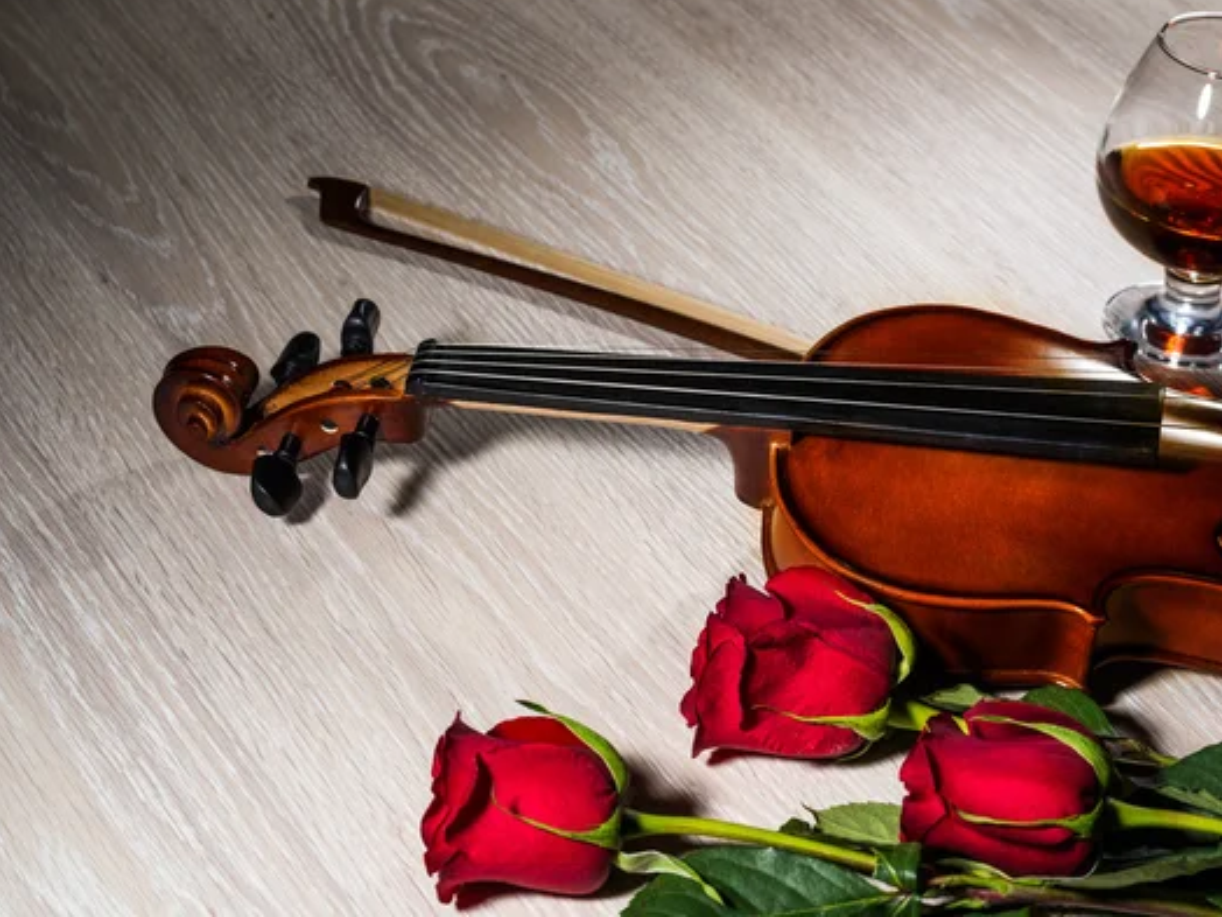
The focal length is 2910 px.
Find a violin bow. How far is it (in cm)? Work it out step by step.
Pixel: (542, 267)
Edge pixels: (308, 183), (803, 355)
Size in the image = √((803 − 308)² + (355 − 183)²) = 524 px
True size ≈ 18.4 cm
Distance from the camera = focal length × true size ÷ size in the image = 2910 × 18.4 ÷ 524 = 102.2 cm
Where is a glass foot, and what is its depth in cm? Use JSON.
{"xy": [1185, 330], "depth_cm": 100.0}
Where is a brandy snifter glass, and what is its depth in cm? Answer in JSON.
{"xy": [1209, 180], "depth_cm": 98.2}
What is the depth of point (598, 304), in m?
1.002
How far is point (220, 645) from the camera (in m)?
0.903
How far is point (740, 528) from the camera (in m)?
0.941
